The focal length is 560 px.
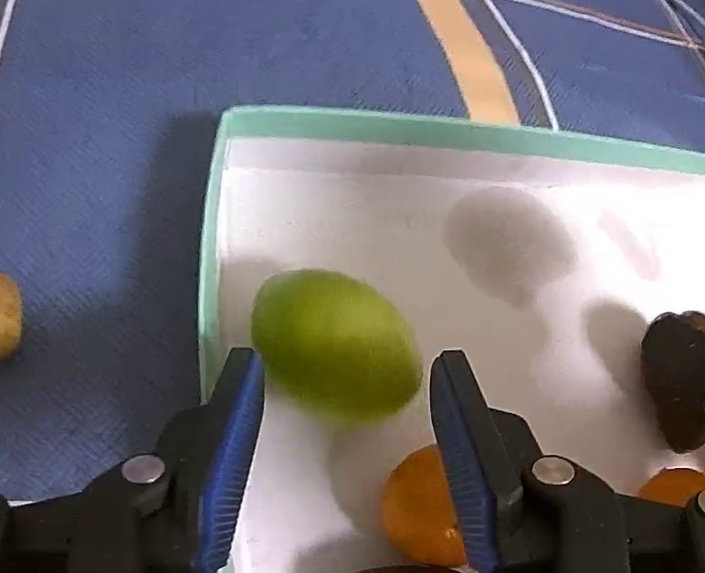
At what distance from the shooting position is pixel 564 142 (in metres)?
0.20

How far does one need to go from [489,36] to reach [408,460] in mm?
203

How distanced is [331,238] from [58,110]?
109 mm

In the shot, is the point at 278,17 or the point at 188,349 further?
the point at 278,17

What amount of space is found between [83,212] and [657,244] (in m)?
0.24

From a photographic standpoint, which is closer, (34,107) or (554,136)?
(34,107)

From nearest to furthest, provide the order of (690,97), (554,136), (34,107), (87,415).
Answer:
(87,415) → (34,107) → (554,136) → (690,97)

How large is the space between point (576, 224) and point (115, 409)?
0.610ft

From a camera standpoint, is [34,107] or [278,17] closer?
[34,107]

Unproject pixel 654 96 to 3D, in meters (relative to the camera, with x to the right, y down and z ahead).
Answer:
(0.179, -0.106, 0.282)

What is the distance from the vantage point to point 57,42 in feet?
0.60

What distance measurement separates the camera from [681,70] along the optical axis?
1.017 ft

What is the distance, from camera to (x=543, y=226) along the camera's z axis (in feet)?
0.70

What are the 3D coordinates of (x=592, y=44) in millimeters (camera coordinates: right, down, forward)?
(141, -136, 282)

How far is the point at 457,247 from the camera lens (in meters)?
0.20

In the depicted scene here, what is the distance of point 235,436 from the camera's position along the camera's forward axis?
3.58 inches

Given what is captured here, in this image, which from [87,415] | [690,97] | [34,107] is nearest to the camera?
[87,415]

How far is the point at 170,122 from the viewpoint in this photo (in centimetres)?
18.6

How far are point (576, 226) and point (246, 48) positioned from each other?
0.15 metres

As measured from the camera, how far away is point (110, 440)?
145 mm

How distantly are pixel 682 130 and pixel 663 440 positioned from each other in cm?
18.8

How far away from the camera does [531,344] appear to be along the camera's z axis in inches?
7.57

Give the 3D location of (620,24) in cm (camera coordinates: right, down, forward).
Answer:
(17.7, -16.5, 30.7)
